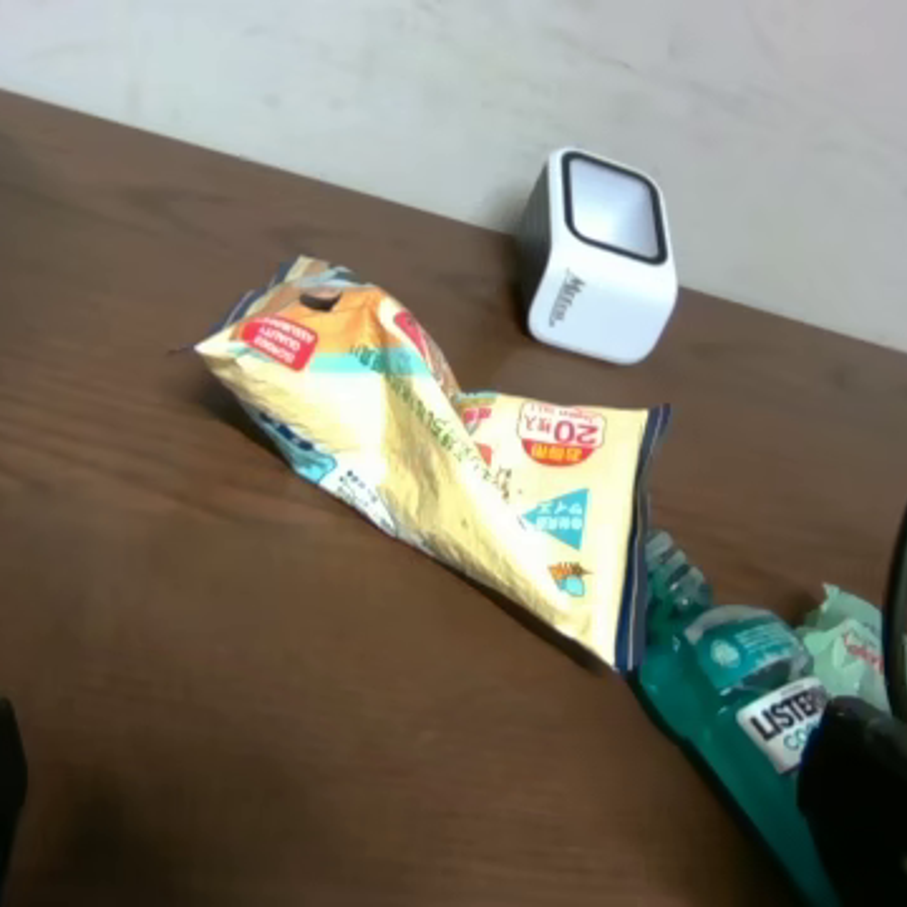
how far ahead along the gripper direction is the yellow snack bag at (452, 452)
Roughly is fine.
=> 21 cm
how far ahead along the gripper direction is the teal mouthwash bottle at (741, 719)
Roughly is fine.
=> 15 cm
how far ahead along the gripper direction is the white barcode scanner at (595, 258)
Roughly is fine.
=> 41 cm
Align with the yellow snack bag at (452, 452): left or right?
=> Right
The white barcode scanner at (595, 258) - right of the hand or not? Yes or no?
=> Yes
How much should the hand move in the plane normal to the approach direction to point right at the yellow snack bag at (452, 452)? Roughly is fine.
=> Right 2 cm; down 7 cm
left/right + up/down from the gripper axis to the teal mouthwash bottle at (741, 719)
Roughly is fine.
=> Right 12 cm; down 14 cm
